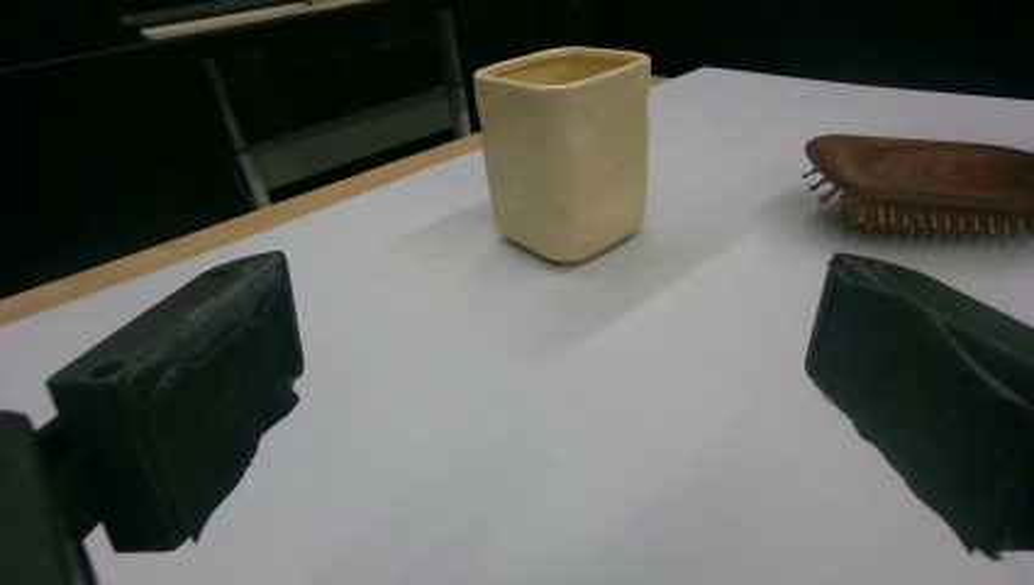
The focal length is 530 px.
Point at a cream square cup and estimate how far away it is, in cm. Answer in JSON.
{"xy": [562, 152], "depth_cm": 28.1}
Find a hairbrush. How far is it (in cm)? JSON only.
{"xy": [935, 184], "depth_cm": 30.9}
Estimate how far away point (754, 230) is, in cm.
34.3
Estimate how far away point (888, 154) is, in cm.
33.4
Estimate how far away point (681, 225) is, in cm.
35.9
